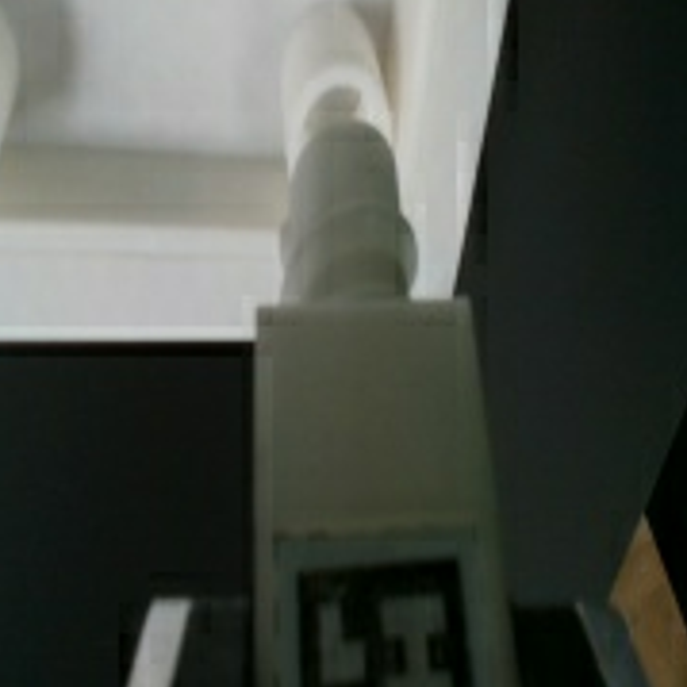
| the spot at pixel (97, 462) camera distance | 26.0 cm |
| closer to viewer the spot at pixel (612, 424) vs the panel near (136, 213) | The panel near (136, 213) |
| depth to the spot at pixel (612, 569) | 34.8 cm |
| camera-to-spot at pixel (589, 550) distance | 33.7 cm |
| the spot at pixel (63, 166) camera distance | 20.2 cm |
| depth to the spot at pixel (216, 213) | 20.6 cm |
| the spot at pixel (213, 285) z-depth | 20.0 cm |
